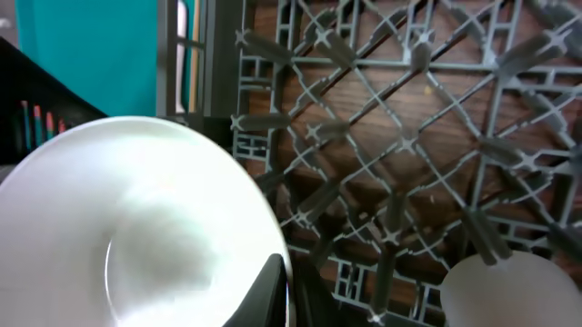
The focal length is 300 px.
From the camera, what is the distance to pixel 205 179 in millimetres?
117

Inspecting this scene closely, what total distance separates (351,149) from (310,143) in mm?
36

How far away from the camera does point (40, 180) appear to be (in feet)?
0.36

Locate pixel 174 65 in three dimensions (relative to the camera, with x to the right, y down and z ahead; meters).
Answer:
(-0.077, -0.065, 0.199)

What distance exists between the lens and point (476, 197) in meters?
0.21

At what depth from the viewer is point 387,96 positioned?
0.23 meters

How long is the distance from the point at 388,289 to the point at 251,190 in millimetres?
141

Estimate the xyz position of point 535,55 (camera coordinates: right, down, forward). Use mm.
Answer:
(150, -65, 177)

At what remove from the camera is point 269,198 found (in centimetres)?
28.8

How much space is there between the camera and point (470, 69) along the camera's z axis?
203 millimetres

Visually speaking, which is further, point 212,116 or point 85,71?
point 85,71

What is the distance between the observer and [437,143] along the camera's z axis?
0.23 metres

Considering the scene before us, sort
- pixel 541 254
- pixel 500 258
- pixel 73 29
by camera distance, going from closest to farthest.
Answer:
pixel 500 258 < pixel 541 254 < pixel 73 29

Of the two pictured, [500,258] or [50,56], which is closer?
[500,258]

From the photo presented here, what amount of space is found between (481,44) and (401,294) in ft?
0.67

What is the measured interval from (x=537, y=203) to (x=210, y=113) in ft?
0.82

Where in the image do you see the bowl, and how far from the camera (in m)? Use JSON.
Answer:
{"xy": [136, 226], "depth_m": 0.131}

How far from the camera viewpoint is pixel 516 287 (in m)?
0.16
